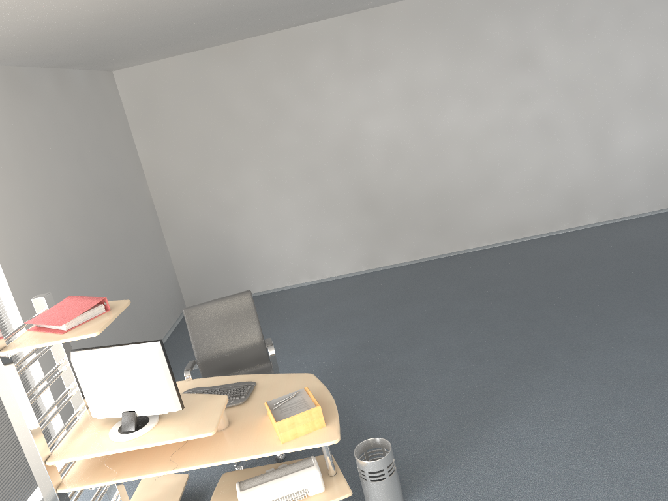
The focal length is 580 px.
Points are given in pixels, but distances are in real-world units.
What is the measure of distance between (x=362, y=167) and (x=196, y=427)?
4.63 meters

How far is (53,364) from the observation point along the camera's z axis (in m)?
4.39

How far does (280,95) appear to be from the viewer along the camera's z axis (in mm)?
6667

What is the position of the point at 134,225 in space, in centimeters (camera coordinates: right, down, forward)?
(-220, -28, 638)

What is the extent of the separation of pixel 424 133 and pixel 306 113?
1.39 metres

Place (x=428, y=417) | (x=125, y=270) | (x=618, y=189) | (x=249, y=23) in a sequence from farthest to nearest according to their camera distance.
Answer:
1. (x=618, y=189)
2. (x=125, y=270)
3. (x=249, y=23)
4. (x=428, y=417)

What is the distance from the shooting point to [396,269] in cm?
706

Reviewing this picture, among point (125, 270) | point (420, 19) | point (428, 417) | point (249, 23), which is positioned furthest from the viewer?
point (420, 19)

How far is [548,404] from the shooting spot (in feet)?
12.4

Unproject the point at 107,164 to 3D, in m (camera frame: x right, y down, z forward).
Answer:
(-2.36, -0.90, 6.02)

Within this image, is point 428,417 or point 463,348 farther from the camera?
point 463,348

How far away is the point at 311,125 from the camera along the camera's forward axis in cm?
675

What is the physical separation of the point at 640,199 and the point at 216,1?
214 inches

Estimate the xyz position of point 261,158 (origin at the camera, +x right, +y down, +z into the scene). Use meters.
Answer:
(-0.86, -1.10, 6.87)

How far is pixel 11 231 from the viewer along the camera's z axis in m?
4.23

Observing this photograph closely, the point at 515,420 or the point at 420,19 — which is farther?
the point at 420,19

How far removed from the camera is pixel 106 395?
2.86 meters

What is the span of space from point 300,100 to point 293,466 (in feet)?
15.2

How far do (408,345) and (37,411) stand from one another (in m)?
2.95

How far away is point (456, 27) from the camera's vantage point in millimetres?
6415

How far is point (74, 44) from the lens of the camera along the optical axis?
4365 mm

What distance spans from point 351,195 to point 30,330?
4624 millimetres

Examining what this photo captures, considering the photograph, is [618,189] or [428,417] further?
[618,189]
